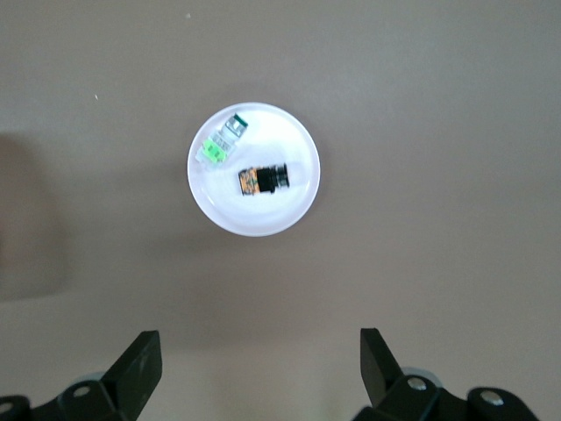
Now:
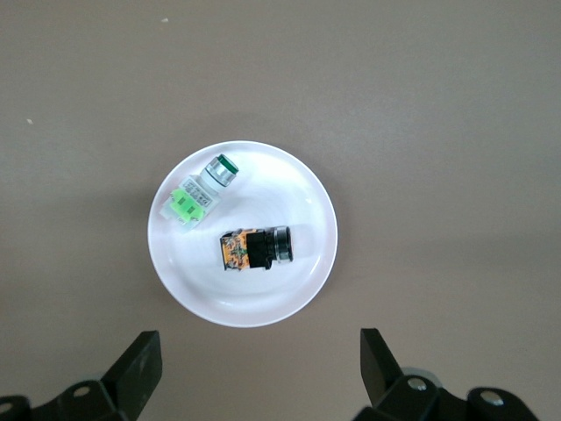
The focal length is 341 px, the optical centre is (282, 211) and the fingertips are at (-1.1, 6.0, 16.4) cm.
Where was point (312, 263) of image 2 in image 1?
[303, 189]
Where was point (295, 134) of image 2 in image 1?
[288, 96]
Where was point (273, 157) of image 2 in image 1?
[272, 114]
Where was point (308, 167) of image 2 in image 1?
[298, 120]
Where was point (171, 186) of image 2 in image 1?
[202, 138]
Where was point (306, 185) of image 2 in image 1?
[297, 133]
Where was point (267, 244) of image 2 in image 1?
[271, 176]
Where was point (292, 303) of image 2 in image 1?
[290, 217]
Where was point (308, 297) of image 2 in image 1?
[300, 213]
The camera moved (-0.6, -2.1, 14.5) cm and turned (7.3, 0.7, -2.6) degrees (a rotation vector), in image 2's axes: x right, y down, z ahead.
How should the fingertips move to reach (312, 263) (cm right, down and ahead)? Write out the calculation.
Same point in image 1: (303, 189)
Lens distortion: small
Corrected for the turn = (303, 189) rotated by (-7.3, -0.7, 2.6) degrees = (299, 233)
Disparity in y = 233 − 263 = -30 px
Pixels from centre = 233 − 211 = 22 px
Depth = (focal length × move down − pixels from centre × move ahead) ÷ disparity = (341 × (-2.1) − 22 × 14.5) ÷ (-30) = (-716.1 − 319) ÷ (-30) = -1035.1 ÷ (-30) = 34.5 cm
Right of the camera = (x − centre x) × depth ÷ focal length = (312 − 282) × 34.5 ÷ 341 = 3.0 cm
Down from the camera = (y − centre y) × depth ÷ focal length = (263 − 211) × 34.5 ÷ 341 = 5.3 cm
Offset = (right, down, depth) − fingertips = (3.0, 5.3, 34.5) − (-1.1, 6.0, 16.4) = (4.1, -0.7, 18.1) cm
Is that point where the fingertips would close? no
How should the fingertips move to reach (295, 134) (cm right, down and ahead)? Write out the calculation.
Same point in image 1: (288, 96)
Lens distortion: small
Corrected for the turn = (288, 96) rotated by (-7.3, -0.7, 2.6) degrees = (288, 143)
Disparity in y = 143 − 134 = 9 px, too small to triangulate
Estimated depth ≈ 33.2 cm
Right of the camera = (x − centre x) × depth ÷ focal length = (295 − 282) × 33.2 ÷ 341 = 1.3 cm
Down from the camera = (y − centre y) × depth ÷ focal length = (134 − 211) × 33.2 ÷ 341 = -7.5 cm
Offset = (right, down, depth) − fingertips = (1.3, -7.5, 33.2) − (-1.1, 6.0, 16.4) = (2.4, -13.5, 16.8) cm
Is that point where the fingertips would close? no
